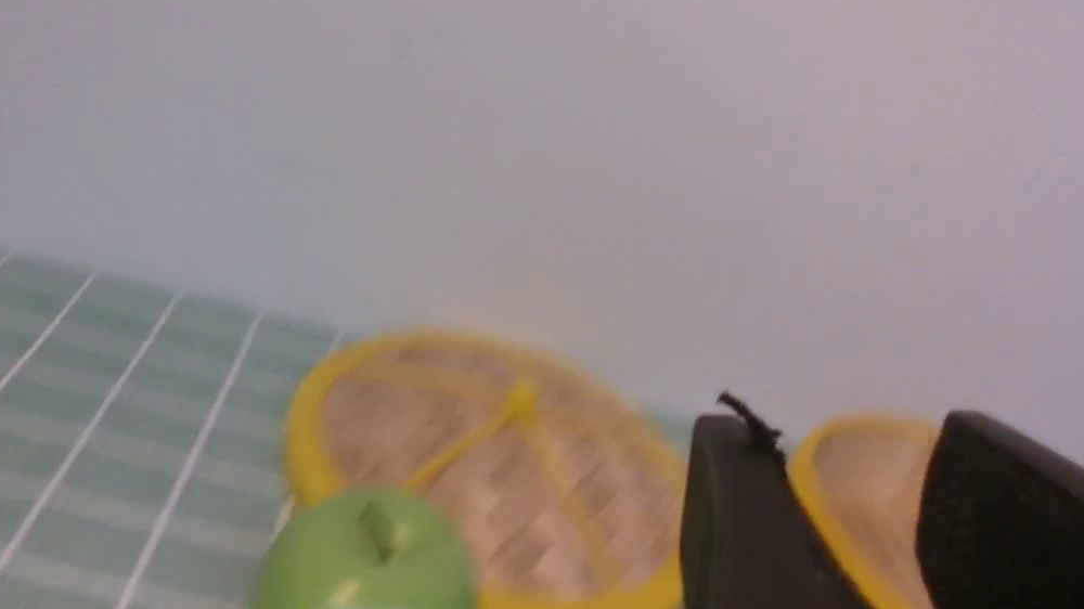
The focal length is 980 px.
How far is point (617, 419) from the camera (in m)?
0.462
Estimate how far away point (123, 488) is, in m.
0.402
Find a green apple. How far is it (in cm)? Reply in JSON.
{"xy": [351, 577], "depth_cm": 28.0}
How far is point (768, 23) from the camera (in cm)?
46.0
